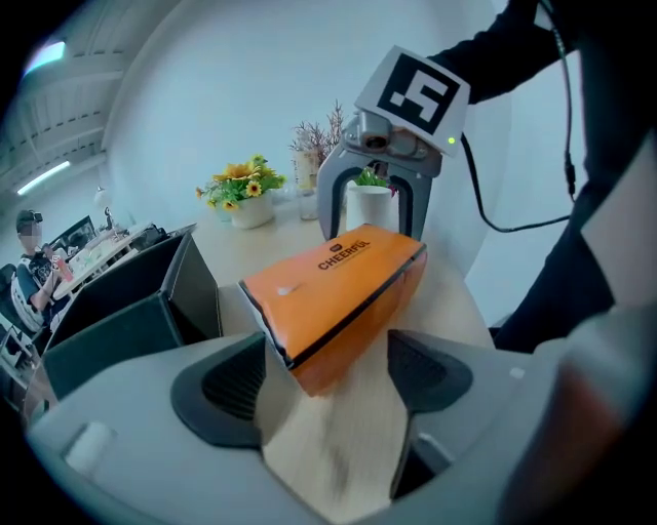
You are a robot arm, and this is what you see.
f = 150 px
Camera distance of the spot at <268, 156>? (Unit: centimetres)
77.9 centimetres
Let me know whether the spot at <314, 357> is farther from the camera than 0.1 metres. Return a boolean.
false
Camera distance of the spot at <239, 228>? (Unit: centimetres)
39.0 centimetres
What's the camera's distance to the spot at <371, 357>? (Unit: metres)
0.125 metres
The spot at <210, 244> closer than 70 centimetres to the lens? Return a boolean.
true
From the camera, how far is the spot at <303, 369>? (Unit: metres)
0.068 metres
